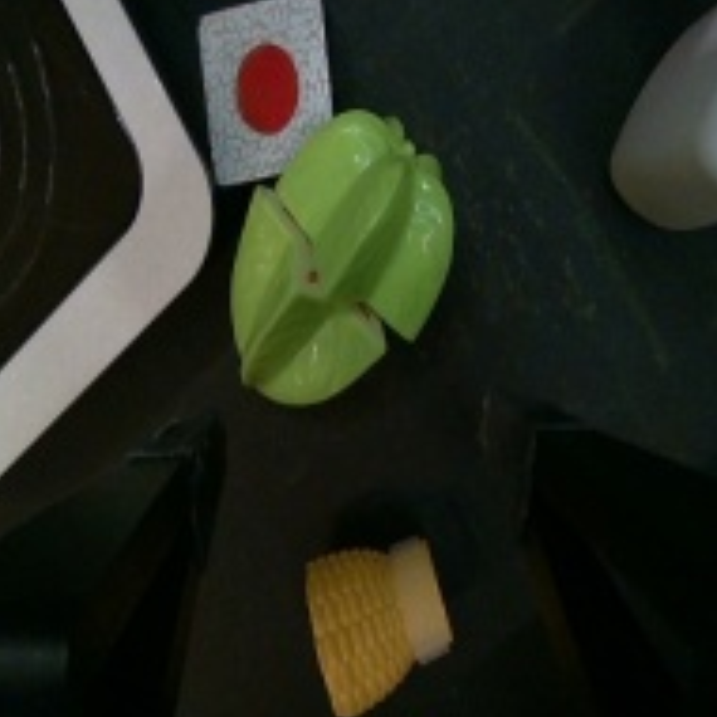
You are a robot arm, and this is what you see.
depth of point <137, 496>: 3.8 inches
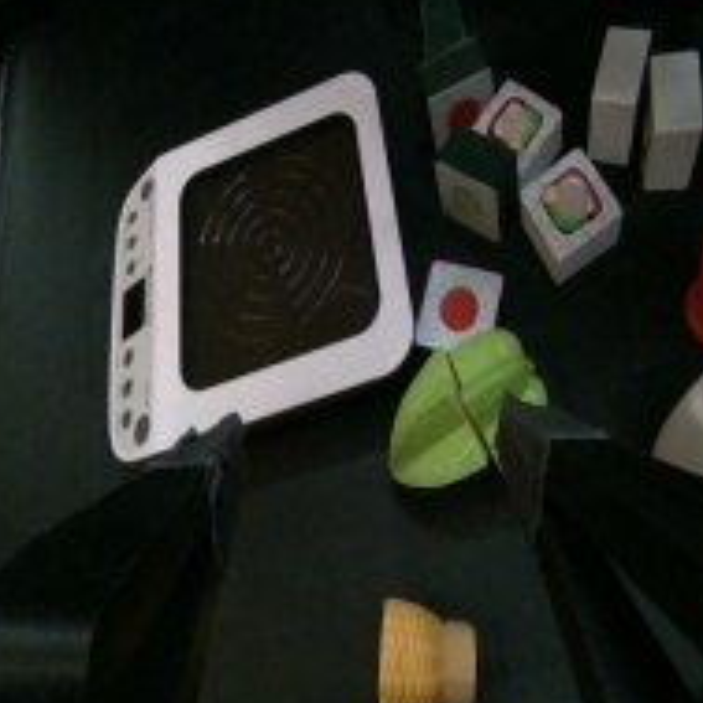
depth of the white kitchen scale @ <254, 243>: 13.3 inches
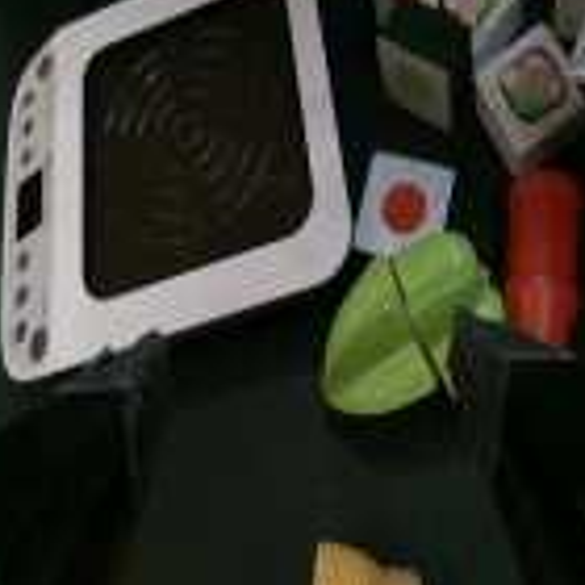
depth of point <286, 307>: 12.4 inches
